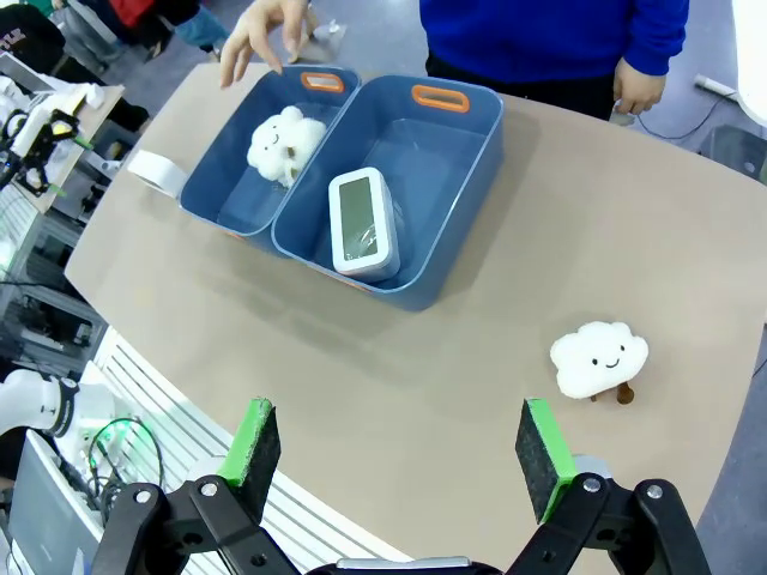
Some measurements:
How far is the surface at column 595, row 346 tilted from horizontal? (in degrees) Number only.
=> 10
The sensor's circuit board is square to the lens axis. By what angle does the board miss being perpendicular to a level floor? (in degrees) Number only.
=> 62
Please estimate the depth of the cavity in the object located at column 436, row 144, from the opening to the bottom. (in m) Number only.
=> 0.086
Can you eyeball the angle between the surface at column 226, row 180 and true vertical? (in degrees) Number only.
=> 5
